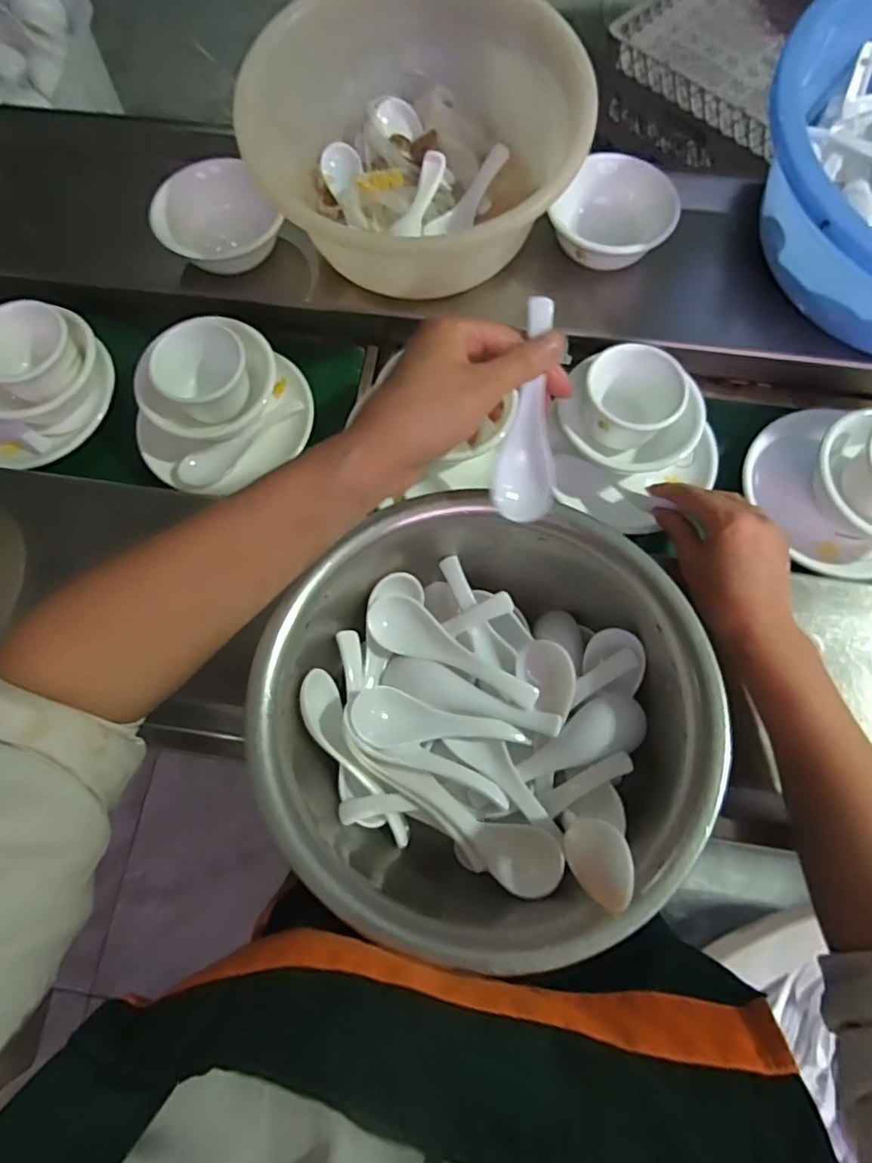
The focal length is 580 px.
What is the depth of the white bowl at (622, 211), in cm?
51.3
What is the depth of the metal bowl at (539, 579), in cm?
34.2
